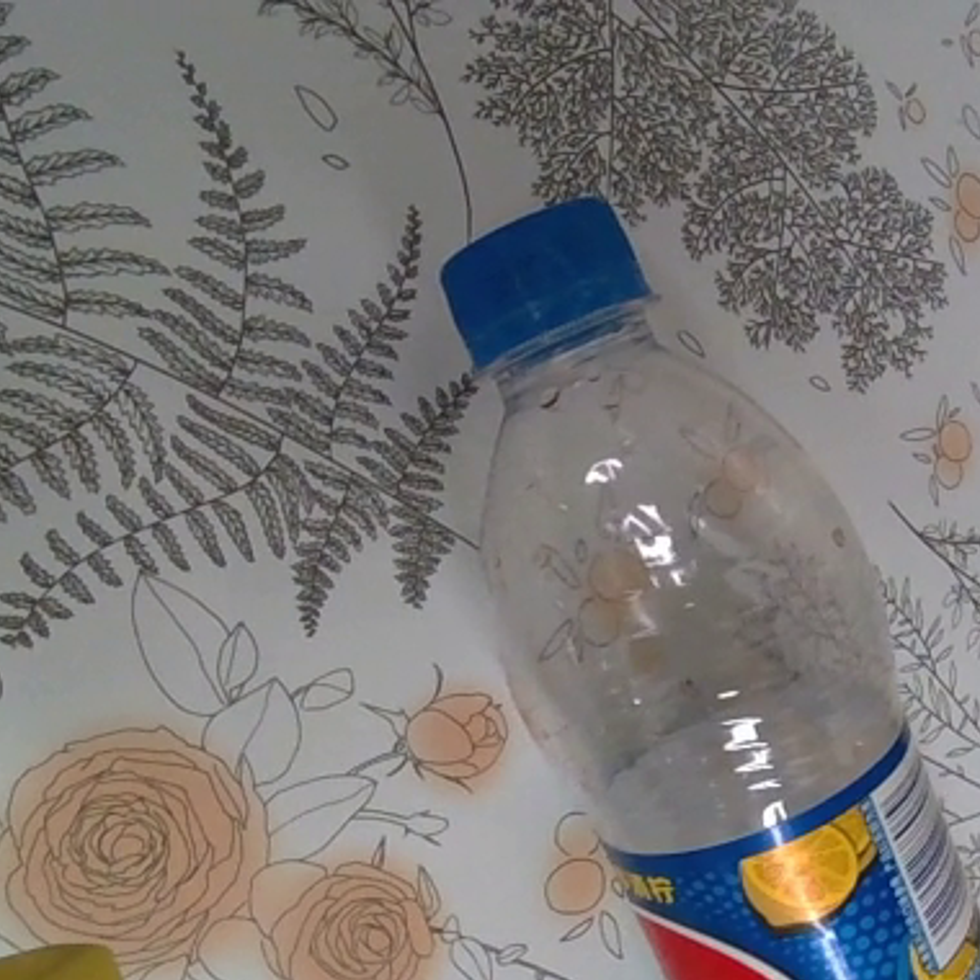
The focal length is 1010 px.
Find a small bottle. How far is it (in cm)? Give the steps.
Pixel: (682, 573)
Endpoints: (601, 807), (896, 697)
Size in the image = √((896 - 601)² + (807 - 697)²) = 315 px
Real size ≈ 5.1 cm
Depth = focal length · real size / size in the image = 1010 · 5.1 / 315 = 16.4 cm
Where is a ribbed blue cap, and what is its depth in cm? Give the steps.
Pixel: (560, 264)
Endpoints: (452, 315), (624, 240)
Size in the image = √((624 - 452)² + (315 - 240)²) = 188 px
Real size ≈ 2.9 cm
Depth = focal length · real size / size in the image = 1010 · 2.9 / 188 = 15.6 cm
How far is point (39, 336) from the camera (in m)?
0.155
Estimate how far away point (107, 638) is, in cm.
16.0
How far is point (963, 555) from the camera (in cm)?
24.0
